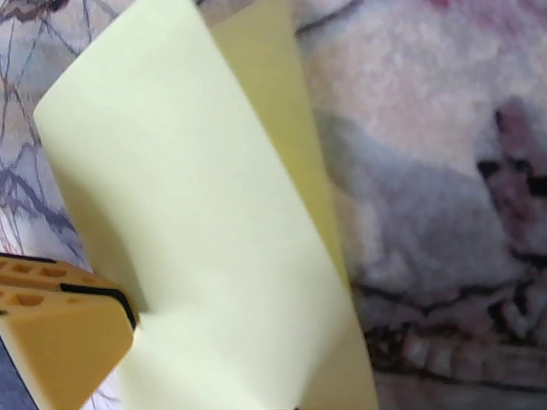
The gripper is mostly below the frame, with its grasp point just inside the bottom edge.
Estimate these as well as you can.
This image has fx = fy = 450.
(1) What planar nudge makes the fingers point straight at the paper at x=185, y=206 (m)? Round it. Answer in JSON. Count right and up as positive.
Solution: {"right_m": -0.03, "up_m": 0.03}
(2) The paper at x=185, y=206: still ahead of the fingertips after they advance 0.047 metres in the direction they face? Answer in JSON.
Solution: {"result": false}
